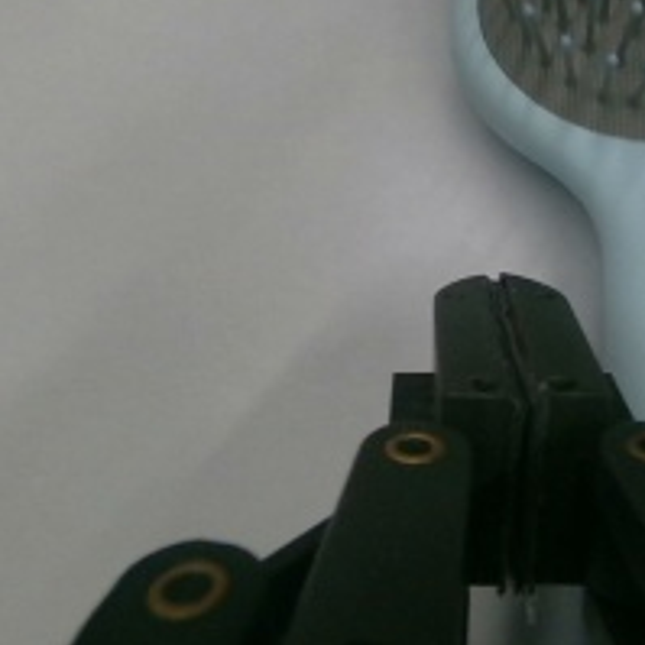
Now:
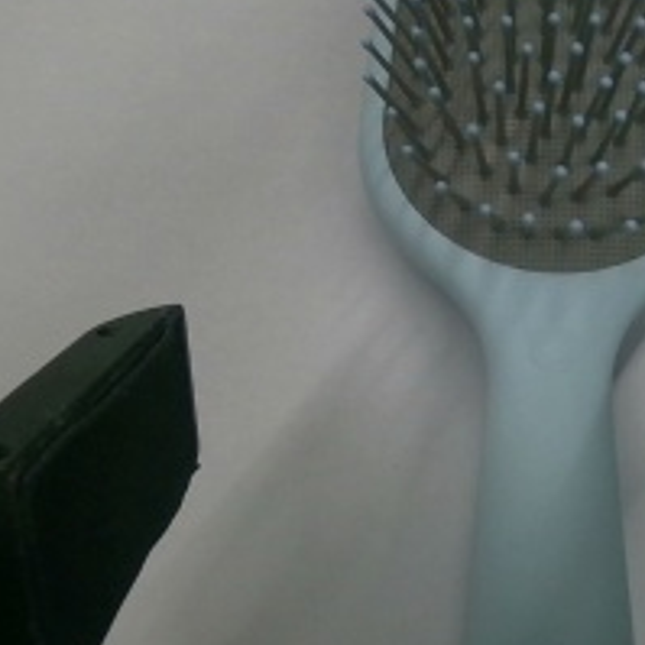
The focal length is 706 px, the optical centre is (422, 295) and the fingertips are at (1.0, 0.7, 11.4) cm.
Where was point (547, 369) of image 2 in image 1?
out of view
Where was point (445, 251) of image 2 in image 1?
[552, 127]
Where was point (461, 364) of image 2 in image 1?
[564, 251]
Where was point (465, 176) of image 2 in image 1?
[569, 51]
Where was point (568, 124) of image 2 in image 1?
out of view
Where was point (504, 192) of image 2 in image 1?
[609, 64]
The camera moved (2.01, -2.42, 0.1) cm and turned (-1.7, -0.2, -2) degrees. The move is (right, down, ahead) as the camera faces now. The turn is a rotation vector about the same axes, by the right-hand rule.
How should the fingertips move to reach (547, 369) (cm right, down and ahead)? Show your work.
Same point in image 1: out of view, so can't triangulate
Depth by eye ≈ 11.1 cm
Right of the camera = (x - centre x) × depth / focal length = (547 - 422) × 11.1 / 706 = 2.0 cm
Down from the camera = (y - centre y) × depth / focal length = (369 - 295) × 11.1 / 706 = 1.2 cm
Offset = (right, down, depth) - fingertips = (2.0, 1.2, 11.1) - (1.0, 0.7, 11.4) = (1.0, 0.5, -0.3) cm
Between the fingers? yes
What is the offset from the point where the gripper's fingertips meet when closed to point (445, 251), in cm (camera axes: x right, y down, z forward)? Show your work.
Same point in image 1: (552, 127)
Lens distortion: small
Without the rotation = (552, 127) rotated by (1.7, 0.2, 2) degrees = (562, 109)
Shift in y = 109 - 251 = -142 px
Pixels from centre = 109 - 295 = -186 px
Depth = (focal length × move down - pixels from centre × move ahead) / shift = (706 × (-2.42) - (-186) × 0.1) / (-142) = (-1708.52 - (-18.6)) / (-142) = -1689.92 / (-142) = 11.9 cm
Right of the camera = (x - centre x) × depth / focal length = (445 - 422) × 11.9 / 706 = 0.4 cm
Down from the camera = (y - centre y) × depth / focal length = (251 - 295) × 11.9 / 706 = -0.7 cm
Offset = (right, down, depth) - fingertips = (0.4, -0.7, 11.9) - (1.0, 0.7, 11.4) = (-0.6, -1.4, 0.5) cm
Between the fingers? maybe
